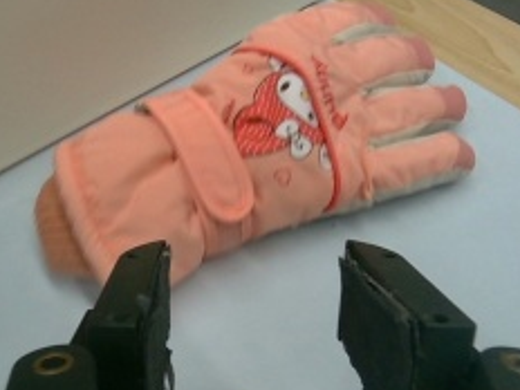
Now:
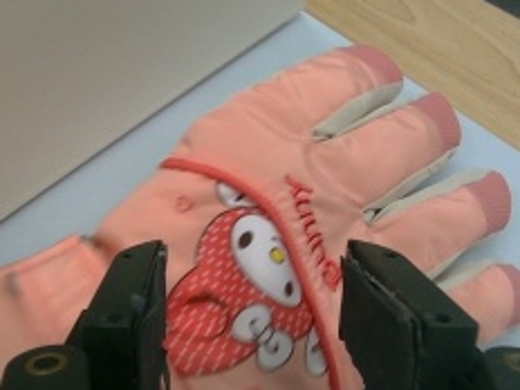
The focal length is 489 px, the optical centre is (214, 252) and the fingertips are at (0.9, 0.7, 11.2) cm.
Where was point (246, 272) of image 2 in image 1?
[285, 103]
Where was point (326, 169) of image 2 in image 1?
[338, 59]
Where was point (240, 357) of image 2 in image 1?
[279, 146]
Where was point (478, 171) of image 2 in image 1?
[443, 82]
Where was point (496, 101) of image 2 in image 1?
[471, 64]
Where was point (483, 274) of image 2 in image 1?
[441, 138]
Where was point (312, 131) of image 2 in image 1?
[330, 38]
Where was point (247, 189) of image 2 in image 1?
[287, 60]
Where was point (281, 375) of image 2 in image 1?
[304, 164]
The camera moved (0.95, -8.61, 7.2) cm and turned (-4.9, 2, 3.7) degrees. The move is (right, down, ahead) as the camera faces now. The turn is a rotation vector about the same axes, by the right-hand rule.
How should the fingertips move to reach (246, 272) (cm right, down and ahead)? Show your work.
Match in image 1: (285, 103)
Lens distortion: small
With the camera's turn undone = (285, 103) rotated by (4.9, -2, -3.7) degrees = (258, 53)
Shift in y = 53 - 272 = -219 px
Pixels from centre = 53 - 252 = -199 px
Depth = (focal length · move down - pixels from centre · move ahead) / shift = (489 · (-8.61) - (-199) · 7.2) / (-219) = (-4210.29 - (-1432.8)) / (-219) = -2777.49 / (-219) = 12.7 cm
Right of the camera = (x - centre x) · depth / focal length = (246 - 214) · 12.7 / 489 = 0.8 cm
Down from the camera = (y - centre y) · depth / focal length = (272 - 252) · 12.7 / 489 = 0.5 cm
From the fingertips = (right, down, depth) - fingertips = (0.8, 0.5, 12.7) - (0.9, 0.7, 11.2) = (-0.1, -0.2, 1.5) cm
If I closed now, would that point be between the fingertips? maybe
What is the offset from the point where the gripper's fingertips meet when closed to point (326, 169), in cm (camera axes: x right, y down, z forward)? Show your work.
Match in image 1: (338, 59)
Lens distortion: small
With the camera's turn undone = (338, 59) rotated by (4.9, -2, -3.7) degrees = (310, 3)
Shift in y = 3 - 169 = -166 px
Pixels from centre = 3 - 252 = -249 px
Depth = (focal length · move down - pixels from centre · move ahead) / shift = (489 · (-8.61) - (-249) · 7.2) / (-166) = (-4210.29 - (-1792.8)) / (-166) = -2417.49 / (-166) = 14.6 cm
Right of the camera = (x - centre x) · depth / focal length = (326 - 214) · 14.6 / 489 = 3.3 cm
Down from the camera = (y - centre y) · depth / focal length = (169 - 252) · 14.6 / 489 = -2.5 cm
From the fingertips = (right, down, depth) - fingertips = (3.3, -2.5, 14.6) - (0.9, 0.7, 11.2) = (2.4, -3.2, 3.4) cm
If I closed now, would that point be between the fingertips? no
